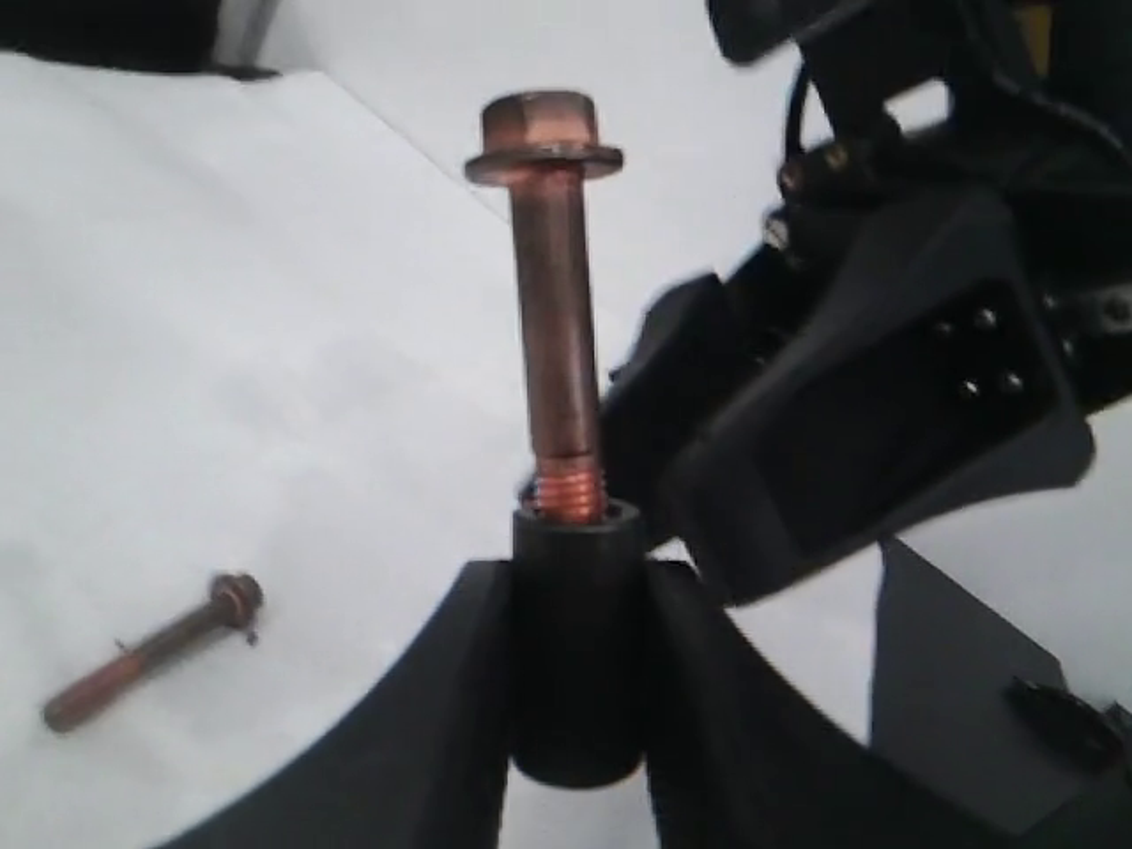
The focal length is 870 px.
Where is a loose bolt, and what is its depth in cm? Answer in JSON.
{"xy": [151, 648], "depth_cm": 26.7}
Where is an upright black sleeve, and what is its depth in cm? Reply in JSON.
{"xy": [577, 680], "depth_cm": 10.2}
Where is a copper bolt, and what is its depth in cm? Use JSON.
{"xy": [550, 317], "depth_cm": 10.4}
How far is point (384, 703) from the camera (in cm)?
8.0
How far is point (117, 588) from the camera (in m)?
0.28
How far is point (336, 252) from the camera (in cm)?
52.6
